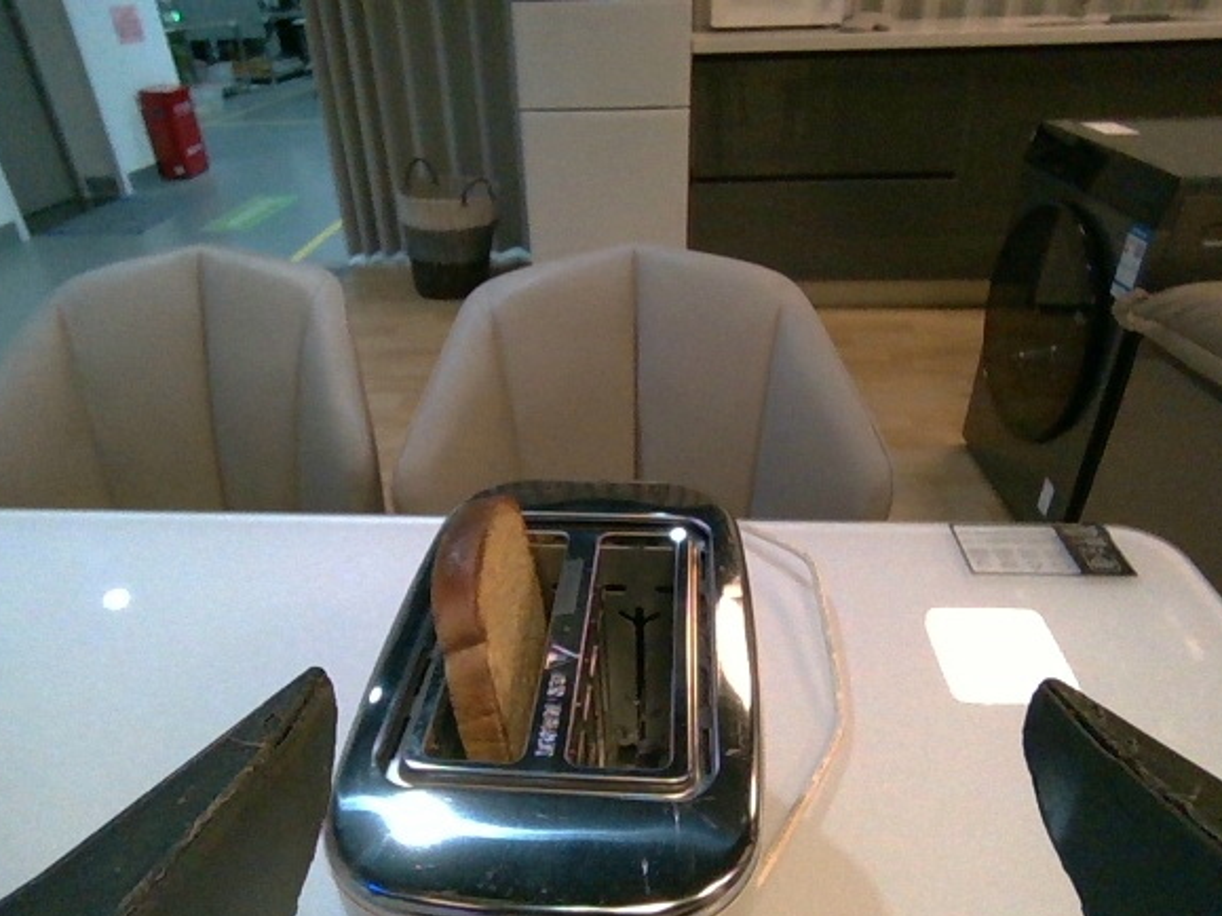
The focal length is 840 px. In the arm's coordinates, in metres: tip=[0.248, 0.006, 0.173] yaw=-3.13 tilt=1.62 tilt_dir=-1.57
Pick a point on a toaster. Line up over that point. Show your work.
Toaster: at (549, 834)
Going straight down, the gripper lands: below the picture
Gap right in the picture ≈ -0.032 m
Gap up in the picture ≈ 0.115 m
Picture right, in the arm's axes = (cos(yaw), sin(yaw)) = (cos(-3.13), sin(-3.13)) = (-1.000, -0.012)
Picture up, in the arm's axes = (-sin(yaw), cos(yaw)) = (0.012, -1.000)
Move = gap right * picture right + gap up * picture up = -0.032 * (-1.000, -0.012) + 0.115 * (0.012, -1.000) = (0.033, -0.115) m
New position = tip + move = (0.248, 0.006) + (0.033, -0.115) = (0.281, -0.109) m
Length of the move = sqrt(0.033^2 + (-0.115)^2) = 0.120 m
Lined up already (within 0.02 m)? 0.120 >= 0.02, so no
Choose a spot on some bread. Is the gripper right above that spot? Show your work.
Bread: at (490, 621)
Going straight down, the gripper lands: below the picture
Gap right in the picture ≈ -0.057 m
Gap up in the picture ≈ 0.191 m
Picture right, in the arm's axes = (cos(yaw), sin(yaw)) = (cos(-3.13), sin(-3.13)) = (-1.000, -0.012)
Picture up, in the arm's axes = (-sin(yaw), cos(yaw)) = (0.012, -1.000)
Move = gap right * picture right + gap up * picture up = -0.057 * (-1.000, -0.012) + 0.191 * (0.012, -1.000) = (0.059, -0.190) m
New position = tip + move = (0.248, 0.006) + (0.059, -0.190) = (0.307, -0.184) m
Length of the move = sqrt(0.059^2 + (-0.190)^2) = 0.199 m
Lined up (within 0.02 m)? 0.199 >= 0.02, so no
